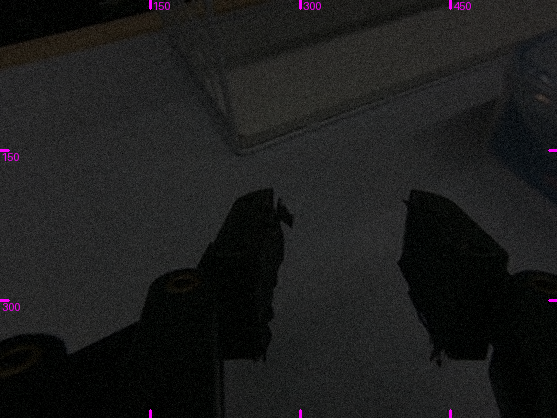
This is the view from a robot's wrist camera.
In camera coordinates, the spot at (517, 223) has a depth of 20.1 cm.
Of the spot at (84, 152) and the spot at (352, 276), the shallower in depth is the spot at (352, 276).
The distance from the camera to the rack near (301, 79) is 28.2 cm.
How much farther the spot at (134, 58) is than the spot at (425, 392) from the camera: 19.1 cm.
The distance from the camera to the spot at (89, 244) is 21.8 cm.
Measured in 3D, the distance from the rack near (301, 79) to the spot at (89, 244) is 18.1 cm.
